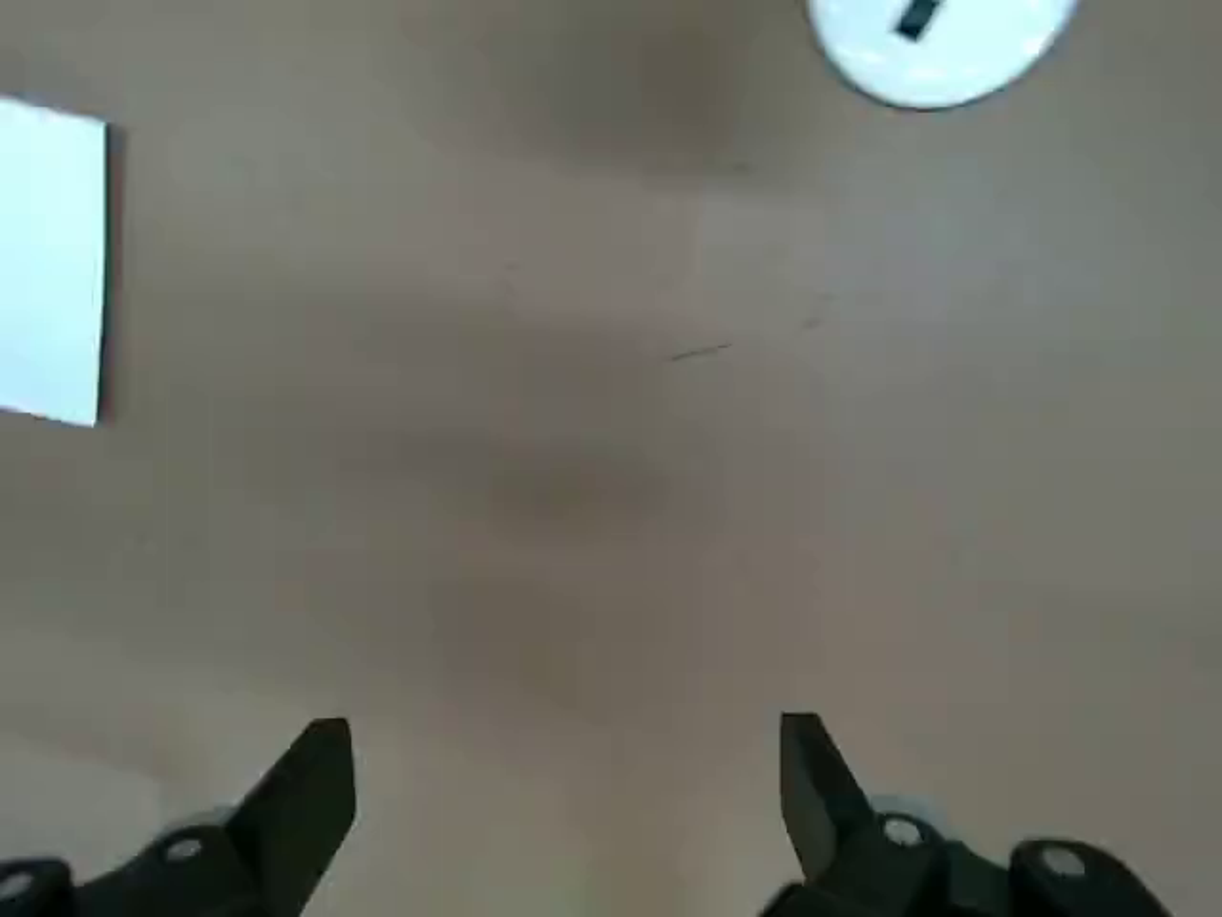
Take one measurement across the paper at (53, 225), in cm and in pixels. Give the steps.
Actual size ≈ 21.5 cm
Endpoints: (53, 111), (53, 417)
Apparent size = 417 - 111 = 306 px
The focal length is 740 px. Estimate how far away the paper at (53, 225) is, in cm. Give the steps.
Distance = focal length * actual size / apparent size = 740 * 21.5 / 306 = 52.0 cm
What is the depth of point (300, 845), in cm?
11.6
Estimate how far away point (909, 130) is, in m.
0.421
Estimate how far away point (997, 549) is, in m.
0.466
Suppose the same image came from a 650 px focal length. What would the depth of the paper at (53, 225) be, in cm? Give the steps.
Distance = focal length * actual size / apparent size = 650 * 21.5 / 306 = 45.7 cm
